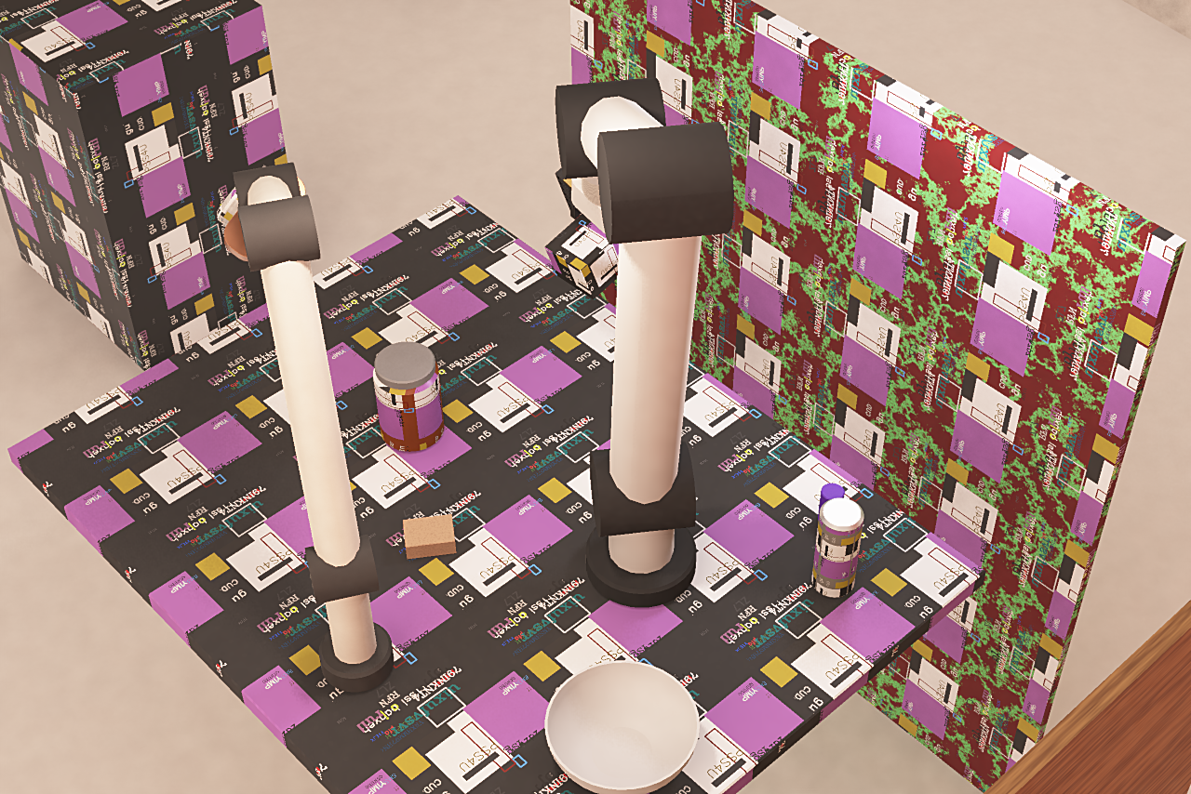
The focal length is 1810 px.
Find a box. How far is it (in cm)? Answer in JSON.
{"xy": [429, 536], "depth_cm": 229.4}
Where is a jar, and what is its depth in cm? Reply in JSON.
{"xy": [408, 396], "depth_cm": 235.1}
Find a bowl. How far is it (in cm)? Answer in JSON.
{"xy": [622, 727], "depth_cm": 211.2}
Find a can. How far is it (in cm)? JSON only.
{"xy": [837, 547], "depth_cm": 217.7}
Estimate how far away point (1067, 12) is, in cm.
465.9
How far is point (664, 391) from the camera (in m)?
1.94
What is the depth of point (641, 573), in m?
2.23
